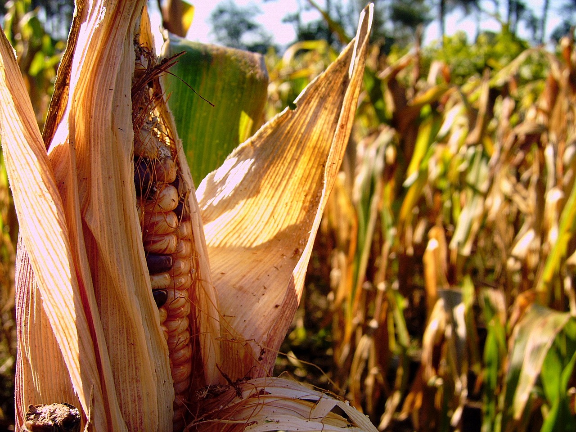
[request] How wide is the green corn leaf at column 222, row 92 from the gripper's point of view? A rough figure will do.
[reply] Approx. 5 centimeters
[request] Quick one: the green corn leaf at column 222, row 92 or the dark purple kernel at column 143, row 178, which is farther out from the camera?
[reply] The green corn leaf
[request] i need the depth for the sunlit husk at column 276, row 212
A rough figure will do.
[reply] Approx. 18 centimeters
